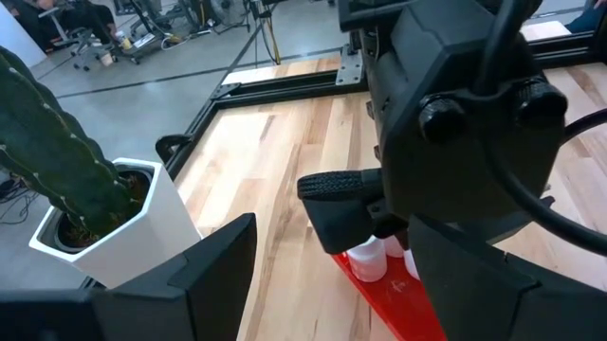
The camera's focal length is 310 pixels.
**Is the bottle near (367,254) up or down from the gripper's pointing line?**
The gripper should go down.

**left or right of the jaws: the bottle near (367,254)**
Right for the bottle near (367,254).

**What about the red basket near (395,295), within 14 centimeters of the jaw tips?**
No

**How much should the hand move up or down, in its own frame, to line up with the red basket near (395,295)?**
Move the gripper 18.0 centimeters down.

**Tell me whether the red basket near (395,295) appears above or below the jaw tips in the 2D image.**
The red basket near (395,295) appears below the jaw tips in the 2D image.

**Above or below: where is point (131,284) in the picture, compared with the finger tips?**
Point (131,284) appears below the finger tips in the picture.

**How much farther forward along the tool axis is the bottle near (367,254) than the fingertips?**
16.3 centimeters from the fingertips.

